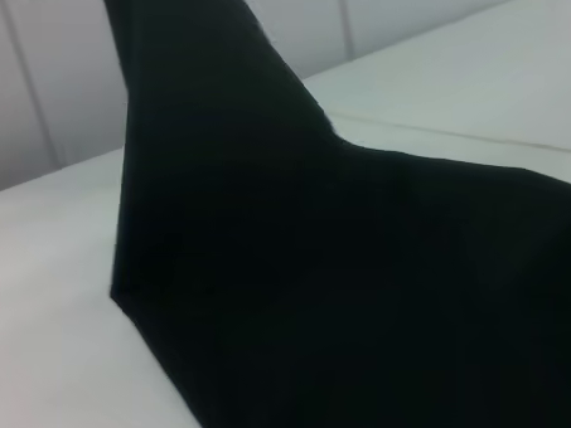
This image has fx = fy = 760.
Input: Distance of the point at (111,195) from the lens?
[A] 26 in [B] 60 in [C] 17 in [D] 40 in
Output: A
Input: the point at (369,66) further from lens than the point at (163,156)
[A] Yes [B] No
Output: A
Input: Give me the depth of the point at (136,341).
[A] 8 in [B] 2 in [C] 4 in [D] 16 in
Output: D
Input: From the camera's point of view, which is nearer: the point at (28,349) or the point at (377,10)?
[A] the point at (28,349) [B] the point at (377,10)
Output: A
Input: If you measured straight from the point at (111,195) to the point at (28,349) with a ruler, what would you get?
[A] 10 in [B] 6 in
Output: A
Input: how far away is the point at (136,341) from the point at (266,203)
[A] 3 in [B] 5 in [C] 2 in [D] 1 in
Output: B
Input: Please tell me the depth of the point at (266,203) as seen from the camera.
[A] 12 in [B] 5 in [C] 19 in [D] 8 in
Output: C
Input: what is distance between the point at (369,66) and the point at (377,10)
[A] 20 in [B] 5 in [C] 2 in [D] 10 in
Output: B
